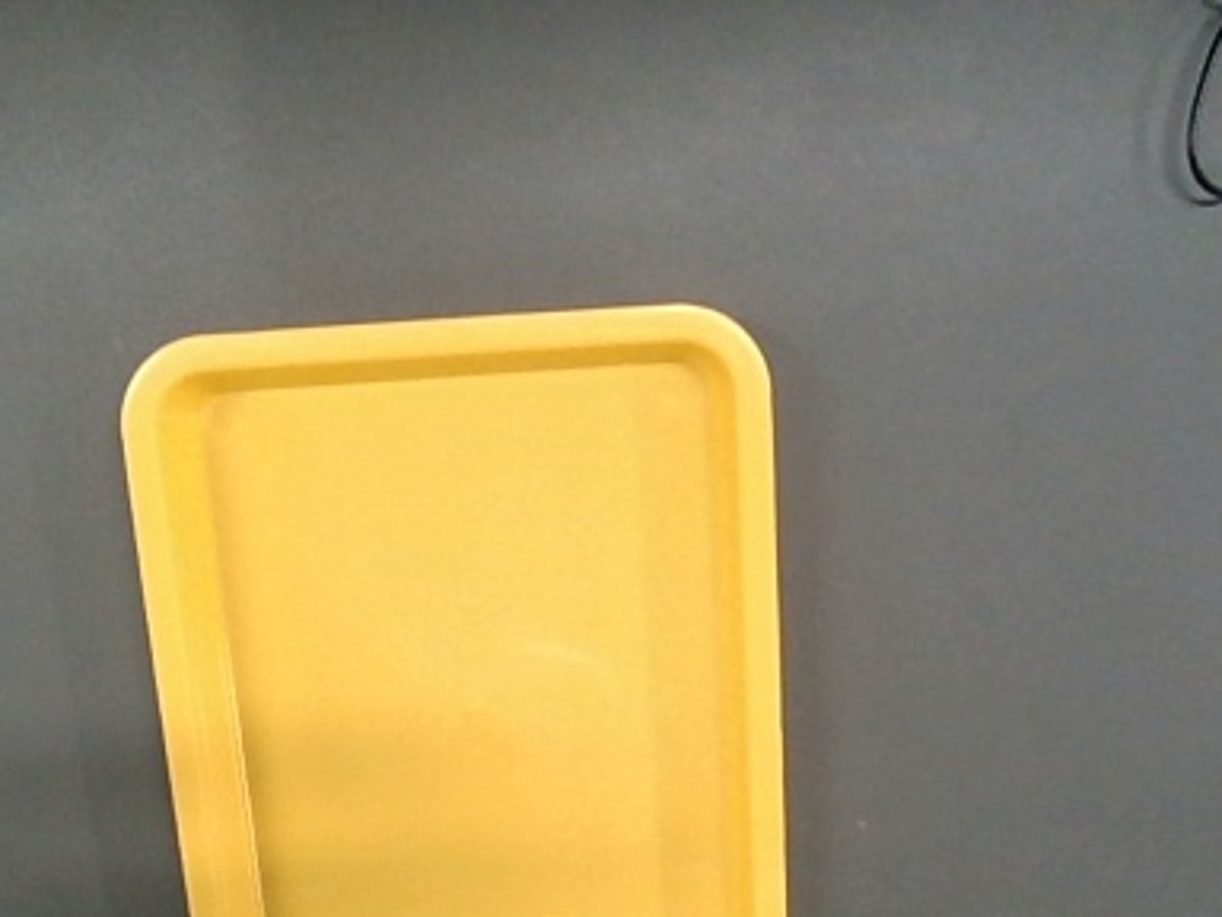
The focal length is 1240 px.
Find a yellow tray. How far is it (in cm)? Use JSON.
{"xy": [459, 555], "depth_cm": 54.2}
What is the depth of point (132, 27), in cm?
49.9
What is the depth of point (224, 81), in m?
0.50
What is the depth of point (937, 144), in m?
0.50
